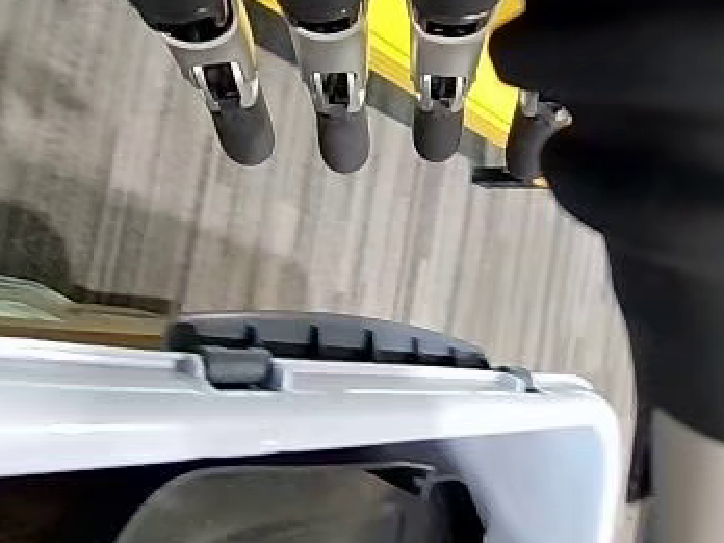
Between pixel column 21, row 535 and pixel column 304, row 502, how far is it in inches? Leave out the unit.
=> 4.1
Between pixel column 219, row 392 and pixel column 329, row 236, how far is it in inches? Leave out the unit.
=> 24.9
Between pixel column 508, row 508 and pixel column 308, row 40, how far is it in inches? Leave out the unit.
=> 12.7
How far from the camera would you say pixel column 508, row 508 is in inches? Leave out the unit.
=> 15.2
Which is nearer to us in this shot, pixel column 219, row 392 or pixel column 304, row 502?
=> pixel column 219, row 392
